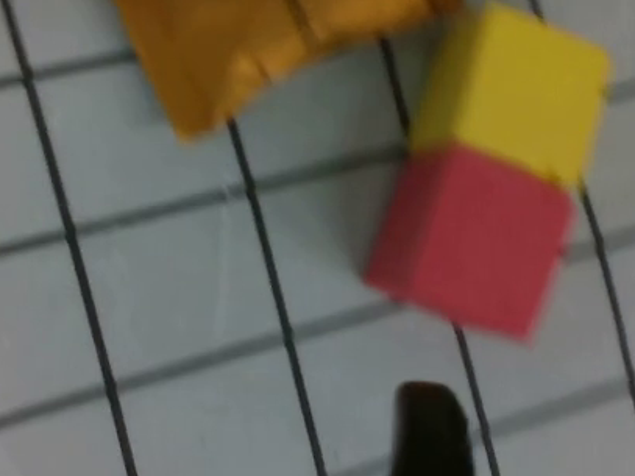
Prompt: Is a yellow block visible?
Response: yep

Prompt: I want to know how far the point at 17,345 is from the camera. A rough figure will do.
Response: roughly 24 cm

Prompt: What's the distance between the point at 389,439 and the point at 456,465? A rough figure will do.
Response: roughly 18 cm

